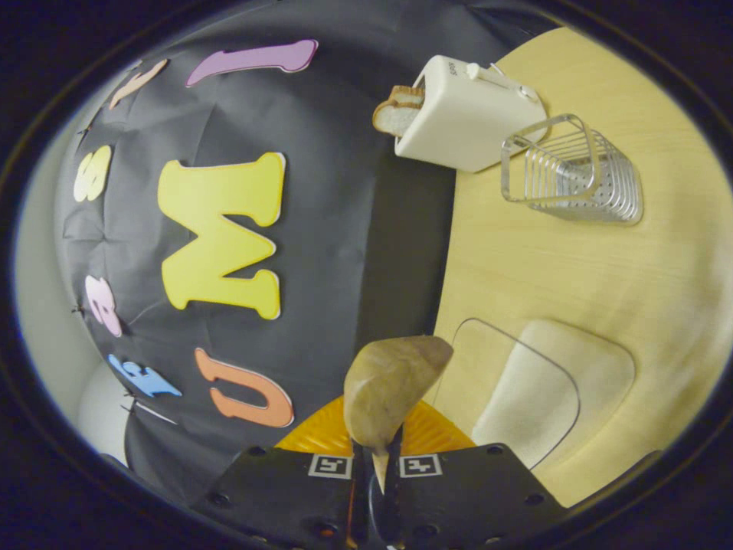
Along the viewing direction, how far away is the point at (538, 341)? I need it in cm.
About 25 centimetres.
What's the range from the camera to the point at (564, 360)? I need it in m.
The camera is 0.20 metres from the point at (564, 360).
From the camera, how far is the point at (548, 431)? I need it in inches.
About 7 inches.
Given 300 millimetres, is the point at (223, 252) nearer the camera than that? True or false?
False.
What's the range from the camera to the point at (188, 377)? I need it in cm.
Somewhere near 51 centimetres.
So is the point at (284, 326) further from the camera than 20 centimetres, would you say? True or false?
True.
